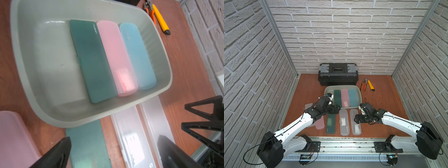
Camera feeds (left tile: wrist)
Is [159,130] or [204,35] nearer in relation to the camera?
[159,130]

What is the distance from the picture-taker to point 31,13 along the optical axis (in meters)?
0.20

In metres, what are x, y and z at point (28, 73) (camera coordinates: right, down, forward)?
(-0.131, -0.015, 0.153)

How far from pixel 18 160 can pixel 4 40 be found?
8.37 inches

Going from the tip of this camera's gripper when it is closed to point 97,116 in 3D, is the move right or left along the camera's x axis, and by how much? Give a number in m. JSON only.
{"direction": "left", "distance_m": 0.029}

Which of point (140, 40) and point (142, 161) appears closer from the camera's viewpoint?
point (142, 161)

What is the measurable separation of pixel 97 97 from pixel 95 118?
5.3 centimetres

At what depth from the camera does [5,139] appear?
150 millimetres

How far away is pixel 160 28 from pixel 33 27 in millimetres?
474

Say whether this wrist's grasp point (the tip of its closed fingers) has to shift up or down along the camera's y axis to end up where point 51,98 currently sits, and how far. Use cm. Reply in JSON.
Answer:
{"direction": "up", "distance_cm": 2.5}

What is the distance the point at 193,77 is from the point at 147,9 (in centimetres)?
36.5

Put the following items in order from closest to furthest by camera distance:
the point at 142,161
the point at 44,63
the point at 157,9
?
the point at 44,63, the point at 142,161, the point at 157,9

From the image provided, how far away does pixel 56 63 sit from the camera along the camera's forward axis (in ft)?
0.71

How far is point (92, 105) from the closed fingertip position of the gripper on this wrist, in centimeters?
12.9

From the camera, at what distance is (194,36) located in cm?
59.0

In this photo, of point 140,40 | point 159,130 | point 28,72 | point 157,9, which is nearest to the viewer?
point 28,72

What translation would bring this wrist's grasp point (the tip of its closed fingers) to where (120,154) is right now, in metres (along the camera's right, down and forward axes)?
(0.017, 0.109, 0.133)

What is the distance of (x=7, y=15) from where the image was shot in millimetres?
212

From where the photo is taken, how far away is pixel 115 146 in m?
0.23

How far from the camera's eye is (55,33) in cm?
23.5

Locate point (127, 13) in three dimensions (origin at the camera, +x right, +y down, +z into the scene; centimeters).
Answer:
(5.0, -20.4, 29.7)

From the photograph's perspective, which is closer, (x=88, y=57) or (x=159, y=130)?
(x=88, y=57)

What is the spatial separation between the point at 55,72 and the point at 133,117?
21.7 centimetres

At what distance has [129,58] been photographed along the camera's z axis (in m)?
0.29

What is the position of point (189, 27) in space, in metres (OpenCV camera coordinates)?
(0.468, -0.320, 0.561)

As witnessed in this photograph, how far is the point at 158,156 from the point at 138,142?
0.09 m

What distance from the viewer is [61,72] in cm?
21.7
